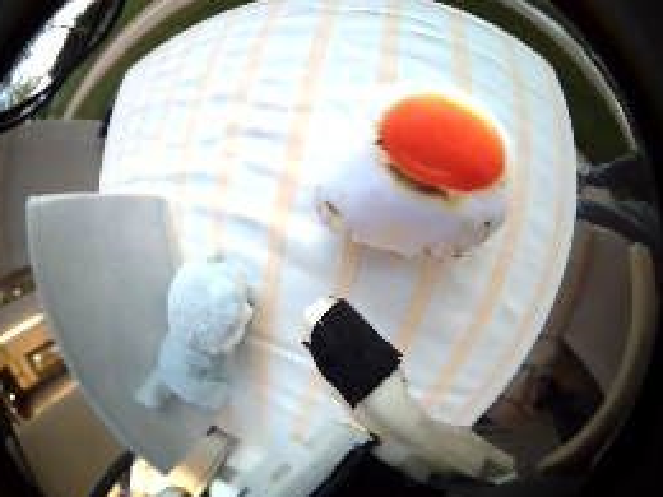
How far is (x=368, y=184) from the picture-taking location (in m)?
0.09

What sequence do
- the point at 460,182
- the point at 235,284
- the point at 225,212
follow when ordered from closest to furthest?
the point at 460,182
the point at 235,284
the point at 225,212

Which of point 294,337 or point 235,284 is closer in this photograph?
point 235,284

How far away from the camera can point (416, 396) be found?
167 mm

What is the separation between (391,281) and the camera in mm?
153

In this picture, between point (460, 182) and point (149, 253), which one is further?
point (149, 253)

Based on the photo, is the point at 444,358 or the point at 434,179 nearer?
the point at 434,179

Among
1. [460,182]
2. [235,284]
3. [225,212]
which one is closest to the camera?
[460,182]

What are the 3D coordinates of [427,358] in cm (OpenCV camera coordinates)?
(9.3, 10.1, 15.9)

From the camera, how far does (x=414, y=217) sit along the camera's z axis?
0.08 metres

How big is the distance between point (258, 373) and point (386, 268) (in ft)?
0.63

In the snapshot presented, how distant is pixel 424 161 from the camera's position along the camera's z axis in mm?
73

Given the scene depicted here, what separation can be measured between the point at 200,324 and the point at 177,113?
0.24m

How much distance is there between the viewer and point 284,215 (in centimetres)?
15.8

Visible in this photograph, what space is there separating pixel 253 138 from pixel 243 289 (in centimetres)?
13.1

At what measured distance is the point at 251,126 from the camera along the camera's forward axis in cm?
14.7

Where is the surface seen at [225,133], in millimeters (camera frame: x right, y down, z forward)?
(-97, -111, 152)

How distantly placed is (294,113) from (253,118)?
3.9 cm

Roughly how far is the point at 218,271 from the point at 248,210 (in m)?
0.06

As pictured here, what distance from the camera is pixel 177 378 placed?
0.371 ft

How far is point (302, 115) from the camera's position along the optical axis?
14.0 centimetres

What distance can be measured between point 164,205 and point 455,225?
0.898ft

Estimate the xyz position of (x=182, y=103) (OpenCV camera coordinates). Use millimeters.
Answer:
(-167, -176, 152)
